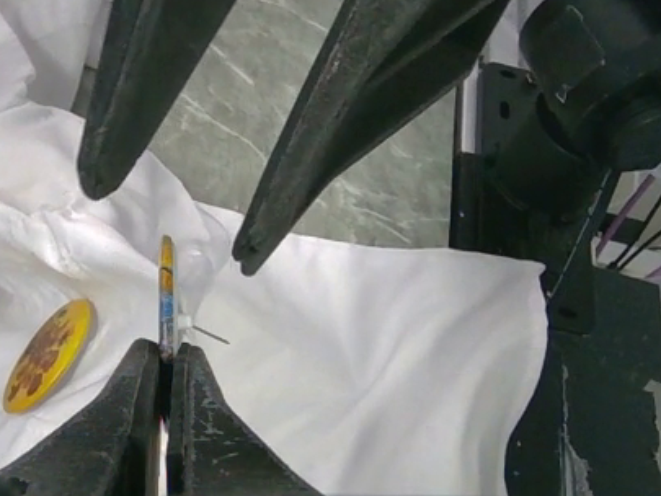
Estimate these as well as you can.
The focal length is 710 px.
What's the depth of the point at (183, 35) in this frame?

14.1 centimeters

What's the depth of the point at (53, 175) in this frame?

30.2 centimeters

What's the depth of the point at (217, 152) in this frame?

43.9 centimeters

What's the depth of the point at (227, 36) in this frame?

49.2 centimeters

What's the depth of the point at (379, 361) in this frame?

37.5 centimeters

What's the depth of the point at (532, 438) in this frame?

38.9 centimeters

